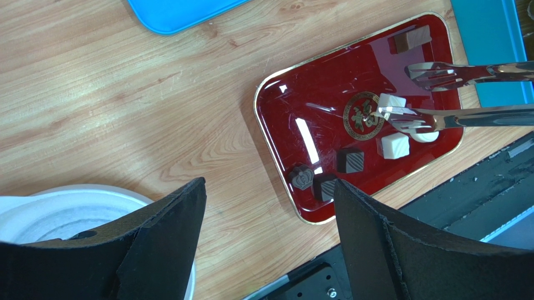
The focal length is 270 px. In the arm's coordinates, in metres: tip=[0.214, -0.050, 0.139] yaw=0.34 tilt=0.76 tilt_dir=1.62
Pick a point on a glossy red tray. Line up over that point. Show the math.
Glossy red tray: pixel (310, 95)
Spot straight below the gripper: (235, 151)
Error right in the image ≈ 0.078 m
Error up in the image ≈ 0.058 m
Image right, in the arm's axes = (cos(yaw), sin(yaw)) = (cos(0.34), sin(0.34)) = (0.943, 0.333)
Image up, in the arm's axes = (-sin(yaw), cos(yaw)) = (-0.333, 0.943)
Move = error right × image right + error up × image up = 0.078 × (0.943, 0.333) + 0.058 × (-0.333, 0.943) = (0.054, 0.081) m
Goal = tip + move = (0.214, -0.050) + (0.054, 0.081) = (0.268, 0.031) m
Distance to move = √(0.054² + 0.081²) = 0.097 m
Lined up to begin with (within 0.02 m)? 0.097 ≥ 0.02, so no
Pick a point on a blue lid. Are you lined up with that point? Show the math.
Blue lid: pixel (167, 16)
Spot straight below the gripper: (235, 151)
Error right in the image ≈ -0.061 m
Error up in the image ≈ 0.122 m
Image right, in the arm's axes = (cos(yaw), sin(yaw)) = (cos(0.34), sin(0.34)) = (0.943, 0.333)
Image up, in the arm's axes = (-sin(yaw), cos(yaw)) = (-0.333, 0.943)
Move = error right × image right + error up × image up = -0.061 × (0.943, 0.333) + 0.122 × (-0.333, 0.943) = (-0.098, 0.095) m
Goal = tip + move = (0.214, -0.050) + (-0.098, 0.095) = (0.116, 0.045) m
Distance to move = √((-0.098)² + 0.095²) = 0.136 m
Lined up (within 0.02 m)? 0.136 ≥ 0.02, so no
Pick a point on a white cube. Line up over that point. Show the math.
White cube: pixel (395, 142)
Spot straight below the gripper: (235, 151)
Error right in the image ≈ 0.180 m
Error up in the image ≈ 0.008 m
Image right, in the arm's axes = (cos(yaw), sin(yaw)) = (cos(0.34), sin(0.34)) = (0.943, 0.333)
Image up, in the arm's axes = (-sin(yaw), cos(yaw)) = (-0.333, 0.943)
Move = error right × image right + error up × image up = 0.180 × (0.943, 0.333) + 0.008 × (-0.333, 0.943) = (0.167, 0.067) m
Goal = tip + move = (0.214, -0.050) + (0.167, 0.067) = (0.381, 0.017) m
Distance to move = √(0.167² + 0.067²) = 0.180 m
Lined up to begin with (within 0.02 m)? 0.180 ≥ 0.02, so no
